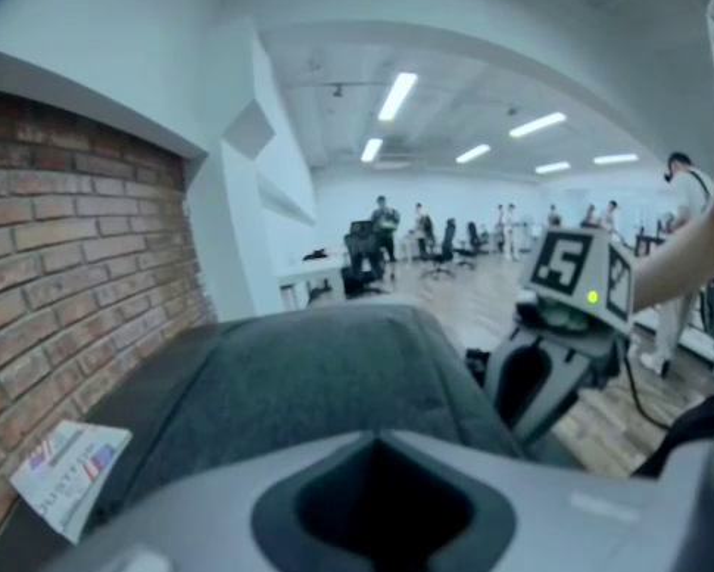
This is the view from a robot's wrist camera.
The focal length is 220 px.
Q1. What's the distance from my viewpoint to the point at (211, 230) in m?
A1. I'd say 0.86 m.

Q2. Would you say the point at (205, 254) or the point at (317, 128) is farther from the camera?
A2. The point at (317, 128), by depth.

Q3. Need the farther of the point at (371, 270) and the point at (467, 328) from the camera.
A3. The farther one is the point at (371, 270).

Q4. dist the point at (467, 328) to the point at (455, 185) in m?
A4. Straight line: 4.81 m.

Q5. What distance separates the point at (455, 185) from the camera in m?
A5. Close to 5.41 m.

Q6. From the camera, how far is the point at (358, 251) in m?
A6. Around 2.88 m.

